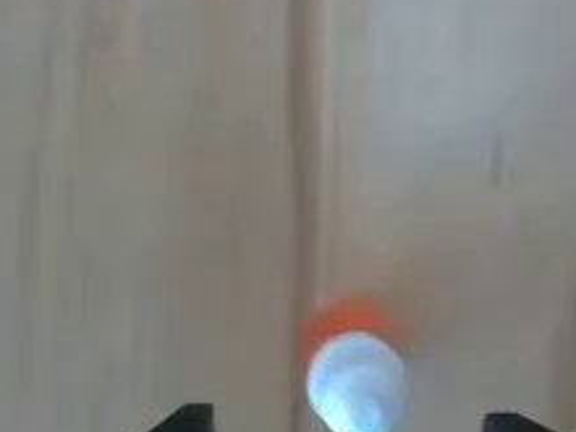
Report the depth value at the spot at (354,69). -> ~7.0 inches
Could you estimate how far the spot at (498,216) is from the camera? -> ~7.1 inches
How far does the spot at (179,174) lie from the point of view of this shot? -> ~7.1 inches
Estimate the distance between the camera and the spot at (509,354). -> ~7.3 inches
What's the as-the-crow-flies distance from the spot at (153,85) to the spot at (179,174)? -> ~0.7 inches
